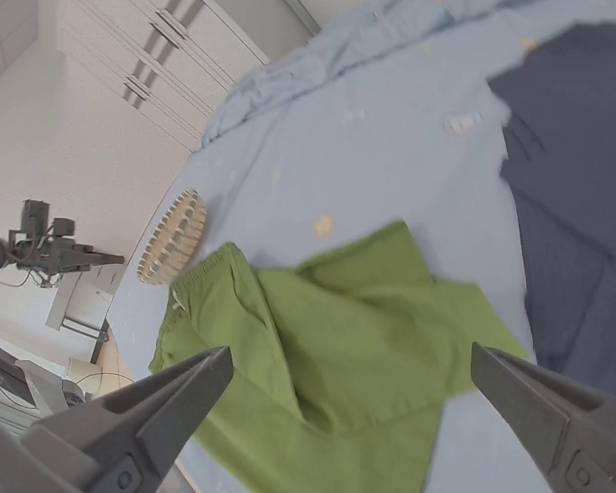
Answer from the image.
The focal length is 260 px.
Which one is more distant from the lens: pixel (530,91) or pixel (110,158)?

pixel (110,158)

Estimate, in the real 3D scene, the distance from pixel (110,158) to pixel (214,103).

1.81 m

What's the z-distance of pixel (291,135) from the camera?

0.59 m

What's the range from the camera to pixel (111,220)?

2.94 m

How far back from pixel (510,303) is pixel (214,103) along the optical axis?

1.50 m

